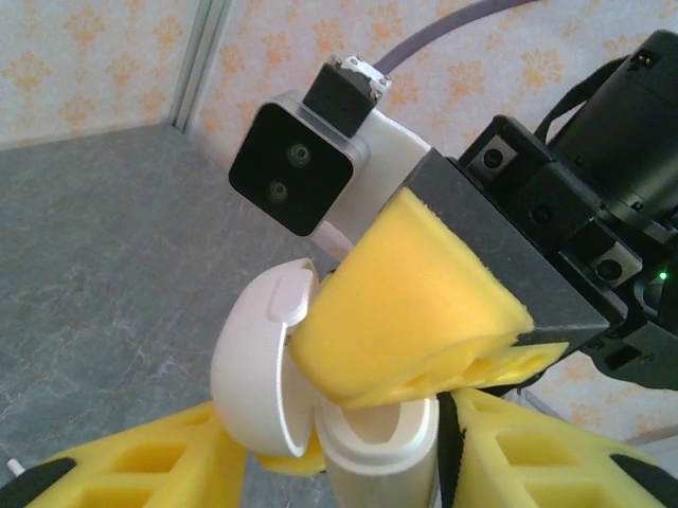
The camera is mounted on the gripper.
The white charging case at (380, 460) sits 0.07 metres from the camera.
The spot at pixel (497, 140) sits 0.13 metres from the camera.
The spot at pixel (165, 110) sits 0.77 metres from the camera.
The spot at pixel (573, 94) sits 0.19 metres from the camera.
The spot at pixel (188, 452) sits 0.07 metres from the camera.
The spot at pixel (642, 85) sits 0.15 metres from the camera.
